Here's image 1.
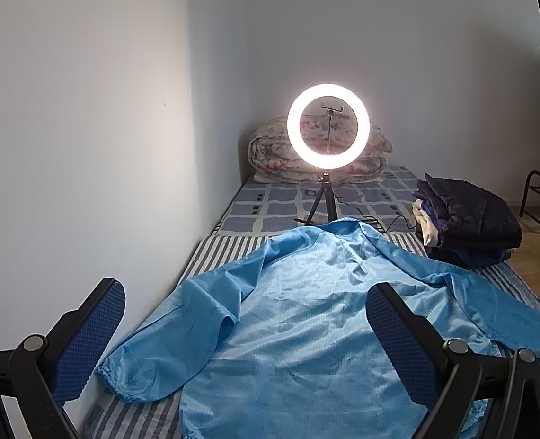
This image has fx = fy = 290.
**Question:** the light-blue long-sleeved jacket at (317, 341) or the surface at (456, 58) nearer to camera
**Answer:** light-blue long-sleeved jacket at (317, 341)

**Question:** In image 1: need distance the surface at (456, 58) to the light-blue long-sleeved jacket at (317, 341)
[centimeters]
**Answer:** 211.4

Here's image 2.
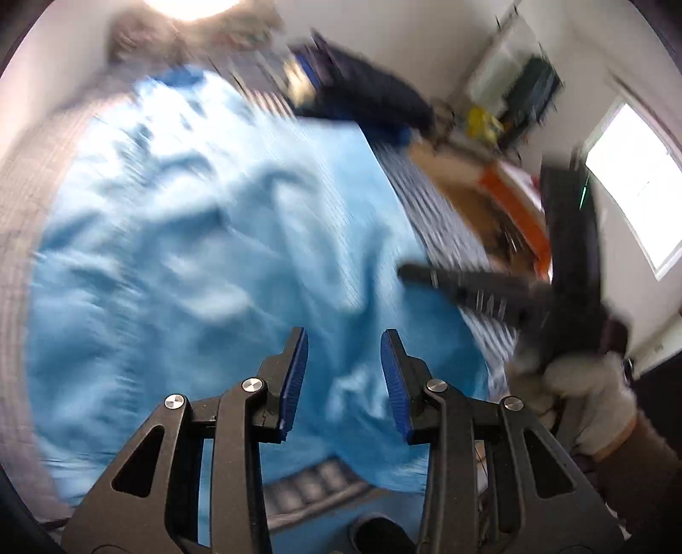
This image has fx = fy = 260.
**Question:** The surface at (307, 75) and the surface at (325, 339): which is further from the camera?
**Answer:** surface at (307, 75)

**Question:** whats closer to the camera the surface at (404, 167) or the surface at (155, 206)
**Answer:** surface at (155, 206)

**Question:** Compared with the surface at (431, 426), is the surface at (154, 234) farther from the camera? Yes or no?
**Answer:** Yes

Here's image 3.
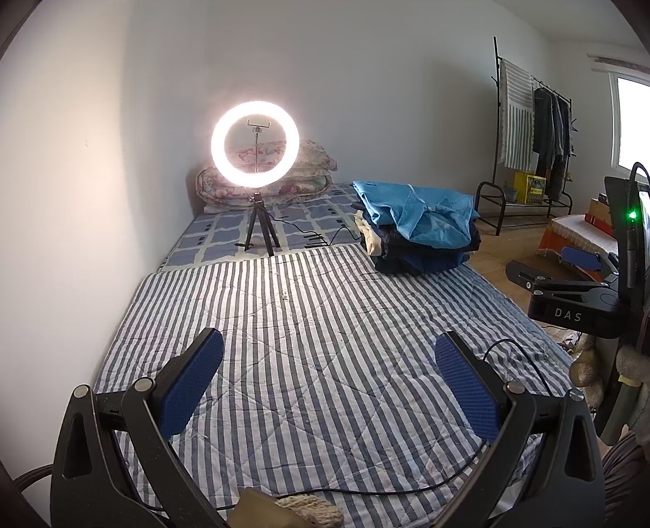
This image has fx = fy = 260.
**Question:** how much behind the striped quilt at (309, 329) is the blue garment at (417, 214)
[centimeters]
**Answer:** 10.0

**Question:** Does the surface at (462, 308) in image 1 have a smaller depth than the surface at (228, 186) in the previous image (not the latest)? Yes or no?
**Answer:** No

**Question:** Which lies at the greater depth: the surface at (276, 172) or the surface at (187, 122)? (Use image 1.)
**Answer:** surface at (276, 172)

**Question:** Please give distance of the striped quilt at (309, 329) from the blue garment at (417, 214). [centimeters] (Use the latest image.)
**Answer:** 38.2

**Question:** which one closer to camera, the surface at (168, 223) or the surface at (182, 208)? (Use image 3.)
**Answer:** surface at (168, 223)

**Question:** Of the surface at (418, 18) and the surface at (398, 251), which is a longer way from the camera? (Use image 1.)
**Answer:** surface at (418, 18)

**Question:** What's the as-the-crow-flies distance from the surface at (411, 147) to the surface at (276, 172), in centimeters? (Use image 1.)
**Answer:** 104.5

